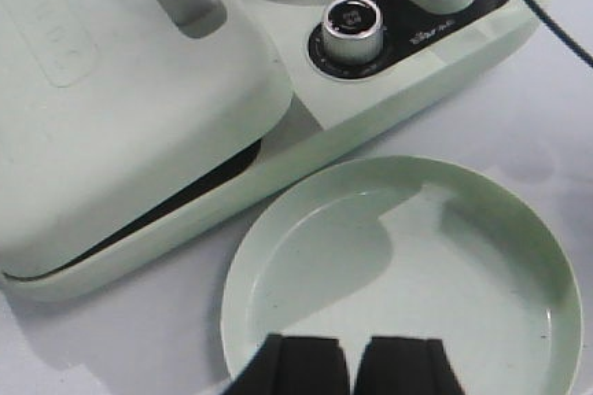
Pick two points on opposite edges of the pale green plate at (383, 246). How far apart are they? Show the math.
Physical size: about 18.1 cm
Opposite edges: (244, 239), (580, 339)
Apparent size = sqrt((580 - 244)^2 + (339 - 239)^2) = 351 px
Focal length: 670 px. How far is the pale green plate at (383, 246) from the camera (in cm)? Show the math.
Depth = focal length * physical size / apparent size = 670 * 18.1 / 351 = 34.5 cm
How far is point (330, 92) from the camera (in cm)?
36.4
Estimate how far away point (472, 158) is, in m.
0.413
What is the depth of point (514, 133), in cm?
42.1
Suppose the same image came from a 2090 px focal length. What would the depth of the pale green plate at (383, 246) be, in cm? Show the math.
Depth = focal length * physical size / apparent size = 2090 * 18.1 / 351 = 107.8 cm
